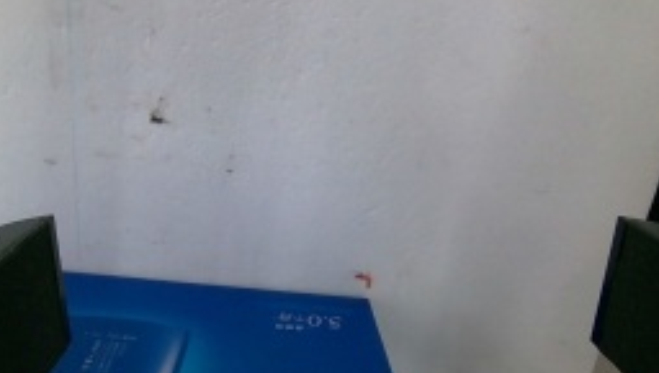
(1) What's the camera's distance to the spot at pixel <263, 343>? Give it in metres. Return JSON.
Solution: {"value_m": 0.246}
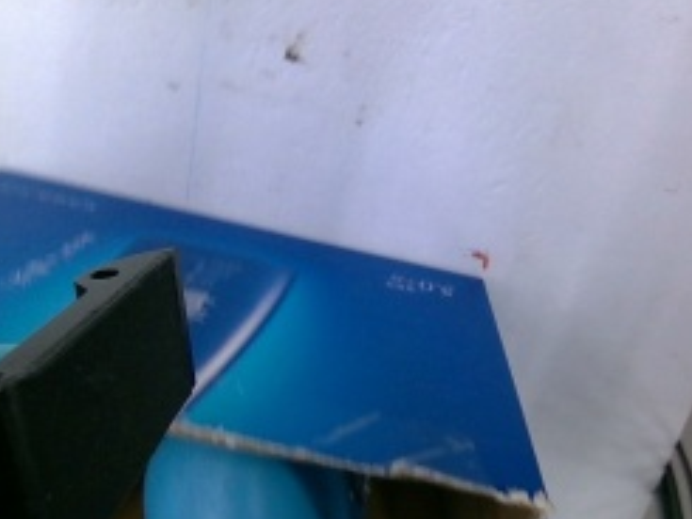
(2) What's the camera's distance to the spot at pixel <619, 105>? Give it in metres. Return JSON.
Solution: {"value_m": 0.283}
